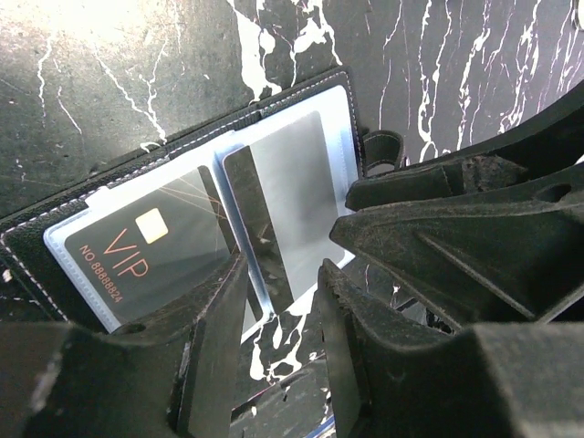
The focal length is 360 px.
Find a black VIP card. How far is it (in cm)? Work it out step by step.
Pixel: (144, 255)
Edges: (91, 284), (224, 213)
Apparent size = √((224 - 91)² + (284 - 213)²) = 151 px
True size ≈ 5.2 cm
Distance = focal length · true size / apparent size = 360 · 5.2 / 151 = 12.4 cm
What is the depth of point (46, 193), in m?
0.11
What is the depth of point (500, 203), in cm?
11.7
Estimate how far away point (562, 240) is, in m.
0.12
